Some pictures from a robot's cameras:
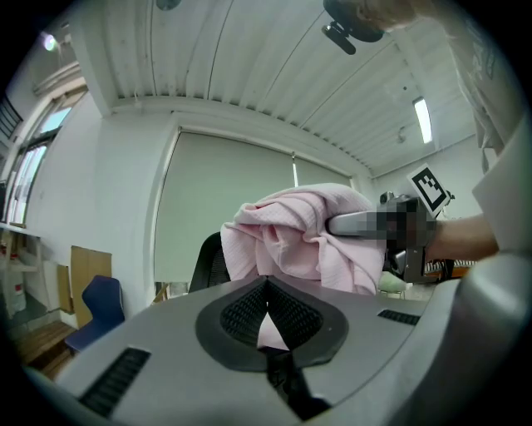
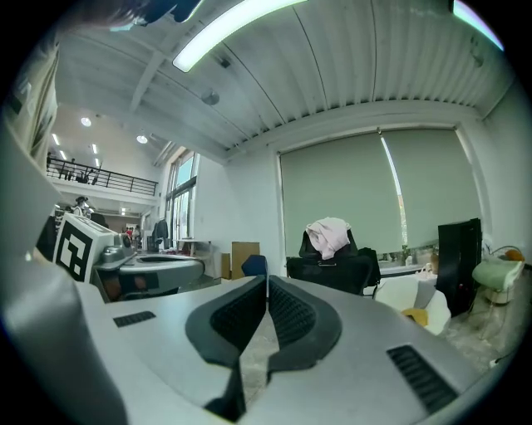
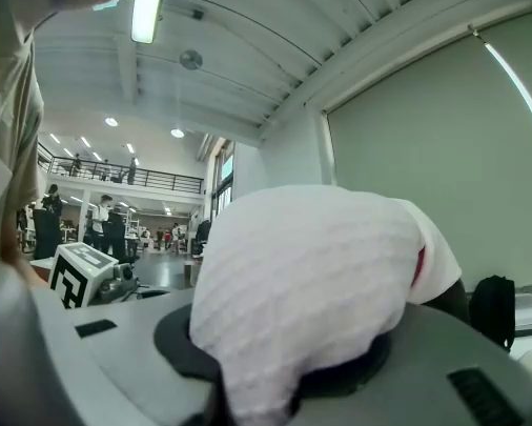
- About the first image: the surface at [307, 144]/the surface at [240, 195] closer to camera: the surface at [240, 195]
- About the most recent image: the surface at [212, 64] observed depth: 1.26 m
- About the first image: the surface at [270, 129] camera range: 1.63 m
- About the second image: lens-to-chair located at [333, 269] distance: 0.61 m
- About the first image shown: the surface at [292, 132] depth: 1.76 m
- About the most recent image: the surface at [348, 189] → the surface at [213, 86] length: 1.97 m
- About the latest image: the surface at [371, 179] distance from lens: 1.18 m
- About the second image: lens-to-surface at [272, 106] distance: 1.51 m
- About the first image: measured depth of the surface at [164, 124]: 1.06 m
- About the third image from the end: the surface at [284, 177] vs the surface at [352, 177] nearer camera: the surface at [284, 177]
